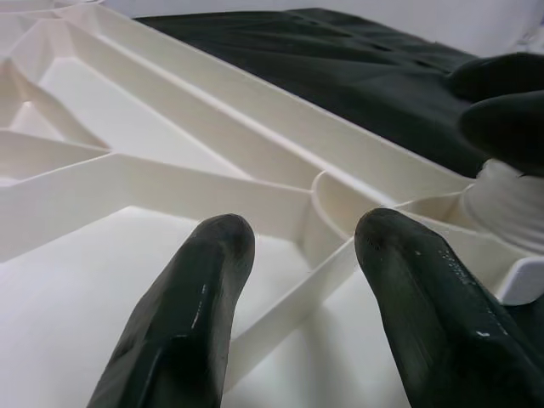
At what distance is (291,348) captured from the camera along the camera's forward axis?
122 millimetres

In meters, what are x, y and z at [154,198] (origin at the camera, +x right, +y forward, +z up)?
(-0.060, 0.172, 0.002)

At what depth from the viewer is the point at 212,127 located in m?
0.24

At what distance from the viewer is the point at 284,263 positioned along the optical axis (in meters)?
0.15

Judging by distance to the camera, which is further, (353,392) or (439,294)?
(353,392)

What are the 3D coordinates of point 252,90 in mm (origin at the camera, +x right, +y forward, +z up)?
(-15, 235, 76)

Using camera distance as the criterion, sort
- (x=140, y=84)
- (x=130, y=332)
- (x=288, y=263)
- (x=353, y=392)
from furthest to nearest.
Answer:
(x=140, y=84) > (x=288, y=263) > (x=353, y=392) > (x=130, y=332)

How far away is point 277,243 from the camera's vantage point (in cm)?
16.2

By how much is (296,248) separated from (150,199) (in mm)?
76

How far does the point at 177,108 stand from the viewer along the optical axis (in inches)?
9.92

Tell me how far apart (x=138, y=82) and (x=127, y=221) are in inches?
5.92

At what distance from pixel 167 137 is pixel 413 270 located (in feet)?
0.67

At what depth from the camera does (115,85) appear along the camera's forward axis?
0.28m

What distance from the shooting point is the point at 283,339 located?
0.12 meters

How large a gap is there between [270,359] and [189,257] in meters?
0.07

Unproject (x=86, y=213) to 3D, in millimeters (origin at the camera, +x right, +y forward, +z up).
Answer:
(-88, 162, -5)

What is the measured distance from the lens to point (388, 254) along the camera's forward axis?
0.256 feet

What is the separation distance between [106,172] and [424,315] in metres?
0.15

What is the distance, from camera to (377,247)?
0.09 metres

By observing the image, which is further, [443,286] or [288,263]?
[288,263]

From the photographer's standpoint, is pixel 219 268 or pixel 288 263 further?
pixel 288 263

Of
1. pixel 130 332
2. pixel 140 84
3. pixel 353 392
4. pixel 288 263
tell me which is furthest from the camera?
pixel 140 84

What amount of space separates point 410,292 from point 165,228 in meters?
0.12
